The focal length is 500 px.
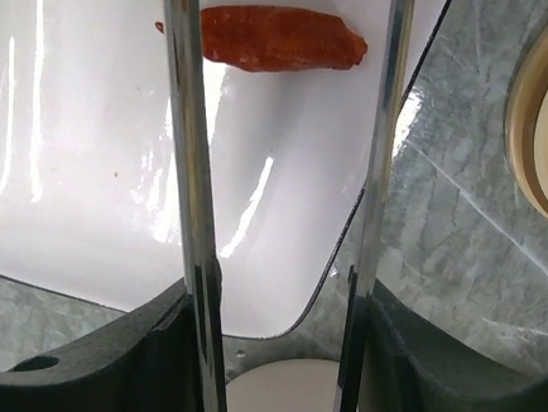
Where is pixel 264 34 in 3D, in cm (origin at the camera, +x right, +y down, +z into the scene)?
(-0.3, -5.3, 15.5)

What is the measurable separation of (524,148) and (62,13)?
175 millimetres

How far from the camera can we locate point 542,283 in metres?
0.229

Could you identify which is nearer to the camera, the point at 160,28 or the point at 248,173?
the point at 160,28

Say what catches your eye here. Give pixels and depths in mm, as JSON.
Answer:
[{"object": "white plate", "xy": [39, 138], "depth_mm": 195}]

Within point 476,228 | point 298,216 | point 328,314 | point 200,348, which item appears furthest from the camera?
point 328,314

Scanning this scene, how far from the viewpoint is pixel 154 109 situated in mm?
188

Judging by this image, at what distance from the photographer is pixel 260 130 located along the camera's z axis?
188 mm

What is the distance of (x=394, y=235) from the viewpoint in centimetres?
22.0

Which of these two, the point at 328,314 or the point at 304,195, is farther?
the point at 328,314

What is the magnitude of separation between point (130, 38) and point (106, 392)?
0.464 feet

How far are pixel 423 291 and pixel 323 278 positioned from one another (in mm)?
67

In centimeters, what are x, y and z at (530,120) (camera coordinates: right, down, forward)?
(9.6, -3.2, 17.9)

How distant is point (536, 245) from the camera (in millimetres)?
219

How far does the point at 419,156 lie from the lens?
0.202 metres

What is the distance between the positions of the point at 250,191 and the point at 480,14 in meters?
0.108

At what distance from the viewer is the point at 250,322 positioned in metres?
0.211

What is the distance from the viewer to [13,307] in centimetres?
25.1
